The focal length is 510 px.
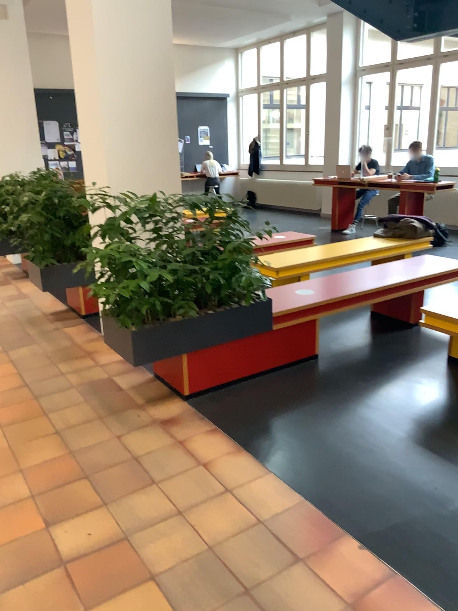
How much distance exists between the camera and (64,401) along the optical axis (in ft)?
10.4

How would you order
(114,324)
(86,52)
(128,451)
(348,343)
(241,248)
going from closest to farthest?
(128,451) < (114,324) < (241,248) < (86,52) < (348,343)

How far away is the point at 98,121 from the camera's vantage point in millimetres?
3609

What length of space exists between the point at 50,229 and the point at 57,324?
2.78 ft

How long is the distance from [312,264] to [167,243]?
1.90m

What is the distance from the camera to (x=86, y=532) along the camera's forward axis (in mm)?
2070

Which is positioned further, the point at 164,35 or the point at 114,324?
the point at 164,35

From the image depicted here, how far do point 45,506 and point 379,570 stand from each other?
1.41m

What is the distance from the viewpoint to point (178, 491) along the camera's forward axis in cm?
231

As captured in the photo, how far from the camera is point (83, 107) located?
363 centimetres

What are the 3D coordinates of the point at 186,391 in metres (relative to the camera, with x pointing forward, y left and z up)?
(3.21, 0.26, -0.58)

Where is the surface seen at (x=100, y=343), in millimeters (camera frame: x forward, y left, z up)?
(3975, 999, -351)

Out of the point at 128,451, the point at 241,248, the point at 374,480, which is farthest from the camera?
the point at 241,248

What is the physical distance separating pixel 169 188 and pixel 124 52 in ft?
3.18

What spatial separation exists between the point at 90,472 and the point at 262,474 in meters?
0.83

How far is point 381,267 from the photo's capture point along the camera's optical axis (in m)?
4.52

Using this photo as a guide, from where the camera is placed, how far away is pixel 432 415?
289cm

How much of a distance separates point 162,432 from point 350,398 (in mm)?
1168

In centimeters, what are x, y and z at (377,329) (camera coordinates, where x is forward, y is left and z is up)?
(428, -125, -26)

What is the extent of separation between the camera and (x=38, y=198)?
14.5ft

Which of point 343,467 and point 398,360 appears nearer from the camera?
point 343,467

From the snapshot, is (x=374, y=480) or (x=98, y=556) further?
(x=374, y=480)

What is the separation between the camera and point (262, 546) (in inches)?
77.8
